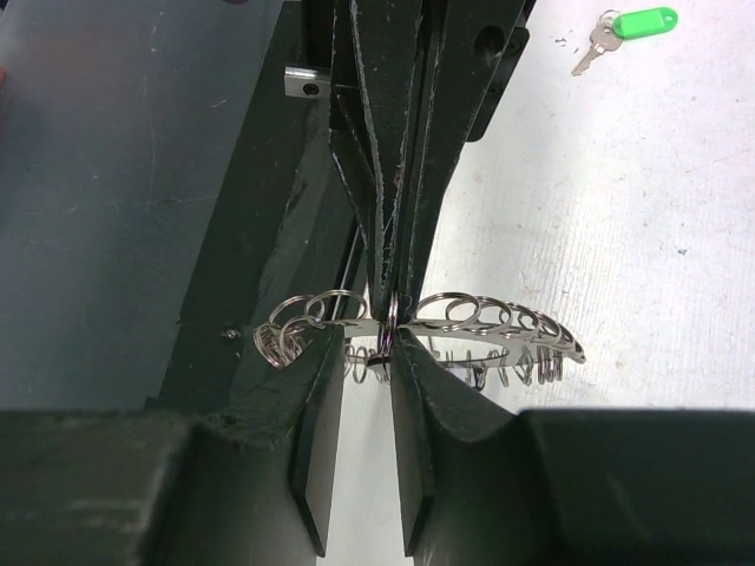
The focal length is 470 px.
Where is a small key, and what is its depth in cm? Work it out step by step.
Pixel: (604, 40)
Opposite edges: (578, 75), (612, 30)
Size in pixels = √((612 − 578)² + (75 − 30)²) = 56 px
True size ≈ 4.7 cm
Distance = focal length × true size / size in pixels = 470 × 4.7 / 56 = 39.4 cm
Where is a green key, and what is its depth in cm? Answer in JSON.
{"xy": [656, 20], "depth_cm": 36.7}
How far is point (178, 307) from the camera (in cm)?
41.0
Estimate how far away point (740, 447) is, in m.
0.032
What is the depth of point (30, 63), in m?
0.523
